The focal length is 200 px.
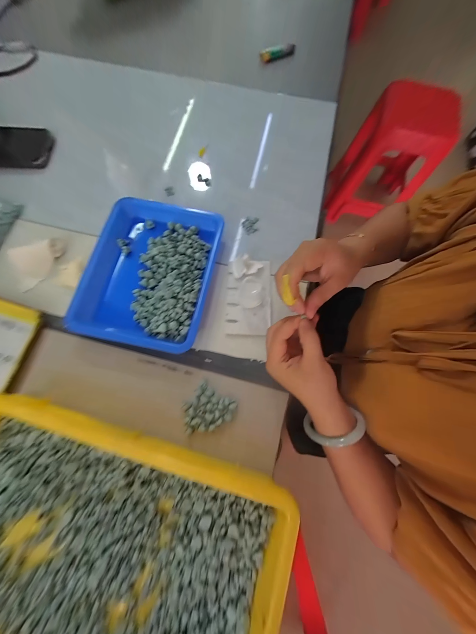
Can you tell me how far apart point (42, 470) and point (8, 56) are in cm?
80.4

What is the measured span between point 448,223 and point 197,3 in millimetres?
930

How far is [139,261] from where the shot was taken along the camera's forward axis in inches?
11.96

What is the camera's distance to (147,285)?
29.2 centimetres

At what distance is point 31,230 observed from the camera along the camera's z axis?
1.045ft

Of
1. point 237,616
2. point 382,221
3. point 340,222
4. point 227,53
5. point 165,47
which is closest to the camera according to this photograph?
point 237,616

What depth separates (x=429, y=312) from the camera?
212mm

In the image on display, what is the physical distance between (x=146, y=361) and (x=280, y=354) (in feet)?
0.59

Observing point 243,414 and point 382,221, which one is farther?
point 382,221

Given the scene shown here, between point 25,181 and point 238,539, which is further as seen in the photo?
point 25,181

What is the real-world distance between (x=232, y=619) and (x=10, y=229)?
57.3 cm

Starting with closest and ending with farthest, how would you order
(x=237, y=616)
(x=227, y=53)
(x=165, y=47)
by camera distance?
(x=237, y=616) → (x=165, y=47) → (x=227, y=53)

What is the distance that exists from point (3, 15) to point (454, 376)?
3.734 ft

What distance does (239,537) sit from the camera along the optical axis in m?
0.21

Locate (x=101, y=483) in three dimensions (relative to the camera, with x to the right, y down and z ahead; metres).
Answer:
(-0.153, 0.187, 0.226)

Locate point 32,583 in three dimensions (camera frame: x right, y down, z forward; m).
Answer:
(-0.214, 0.279, 0.211)

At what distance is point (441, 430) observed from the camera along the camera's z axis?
0.17m

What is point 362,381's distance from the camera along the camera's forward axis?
250 mm

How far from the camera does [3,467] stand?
22.8 cm

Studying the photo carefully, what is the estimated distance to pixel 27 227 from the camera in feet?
1.05

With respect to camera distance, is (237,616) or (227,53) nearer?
(237,616)

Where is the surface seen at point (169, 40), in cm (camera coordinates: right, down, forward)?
(-21.0, -84.6, 61.6)

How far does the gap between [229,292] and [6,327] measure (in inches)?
12.23
